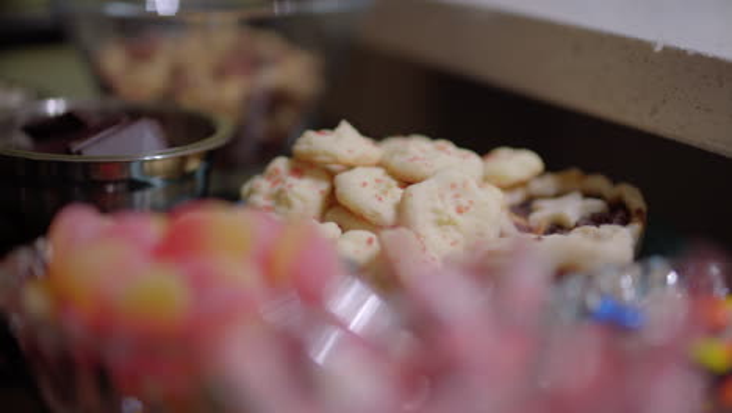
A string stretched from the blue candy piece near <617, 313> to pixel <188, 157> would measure 23 centimetres.
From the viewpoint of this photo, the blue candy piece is 35 centimetres away.
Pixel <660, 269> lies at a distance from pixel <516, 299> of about 6 centimetres.
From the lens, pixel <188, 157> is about 51 centimetres away.
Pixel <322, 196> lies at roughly 47 centimetres from the camera.
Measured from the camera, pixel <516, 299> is 34 centimetres away.
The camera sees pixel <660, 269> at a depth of 37 centimetres.
